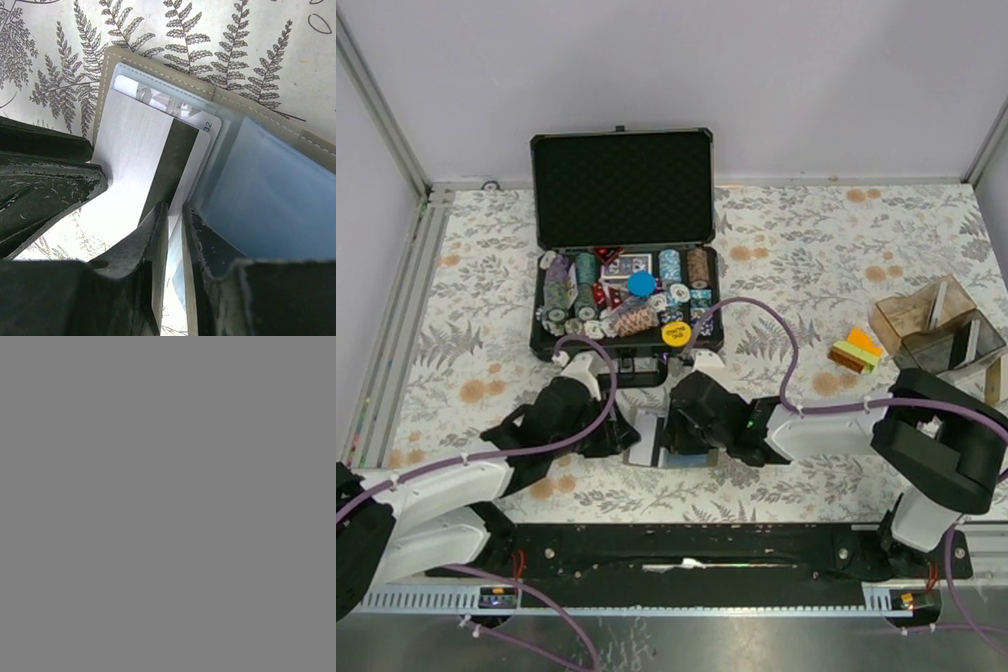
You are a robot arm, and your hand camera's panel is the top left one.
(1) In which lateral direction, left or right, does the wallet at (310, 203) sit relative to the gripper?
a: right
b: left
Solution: a
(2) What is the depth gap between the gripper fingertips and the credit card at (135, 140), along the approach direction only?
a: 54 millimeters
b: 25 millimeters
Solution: b
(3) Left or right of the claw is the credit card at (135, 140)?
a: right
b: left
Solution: b
